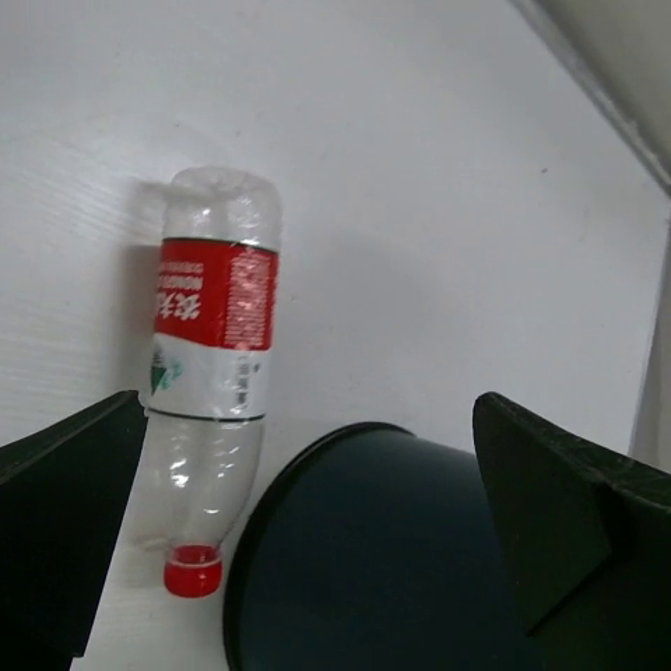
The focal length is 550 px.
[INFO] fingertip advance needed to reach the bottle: 7 cm
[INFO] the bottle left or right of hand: left
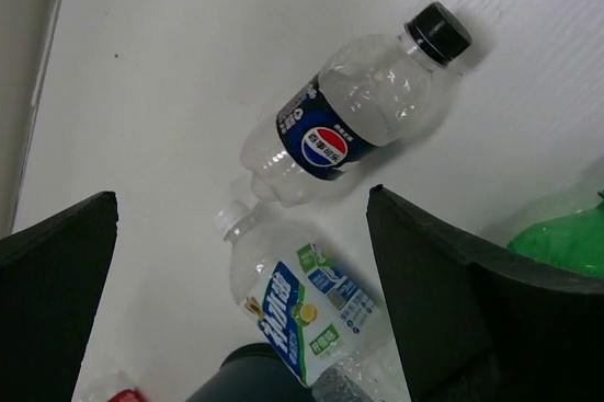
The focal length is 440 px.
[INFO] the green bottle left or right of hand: right
